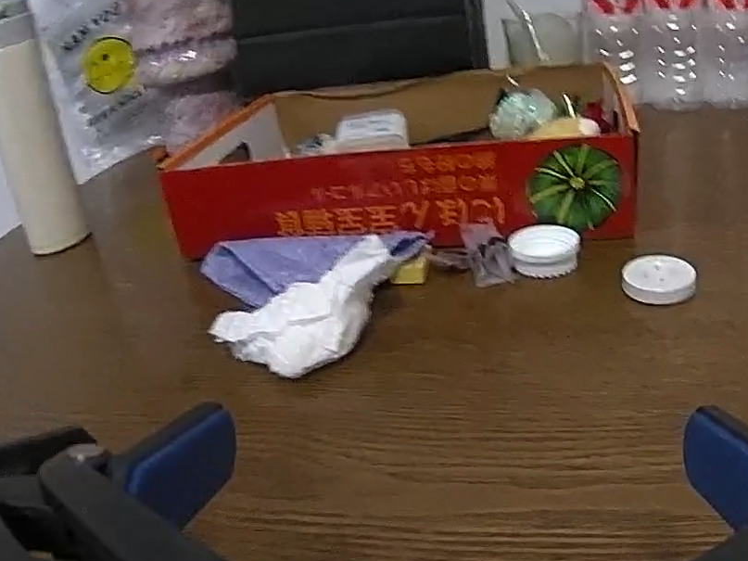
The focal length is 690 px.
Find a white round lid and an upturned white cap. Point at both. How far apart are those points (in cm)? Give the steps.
White round lid: pixel (658, 279), depth ≈ 36.1 cm
Upturned white cap: pixel (546, 248), depth ≈ 39.7 cm
Offset in the image plane ≈ 5.9 cm
Depth offset = 39.7 − 36.1 = 3.6 cm
Straight-line distance = √(offset in the image plane² + depth offset²) = √(5.9² + 3.6²) = 6.9 cm
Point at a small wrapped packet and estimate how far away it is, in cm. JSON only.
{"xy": [492, 261], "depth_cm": 40.0}
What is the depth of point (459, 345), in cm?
34.6
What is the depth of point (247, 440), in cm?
29.2
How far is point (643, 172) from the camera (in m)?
0.53
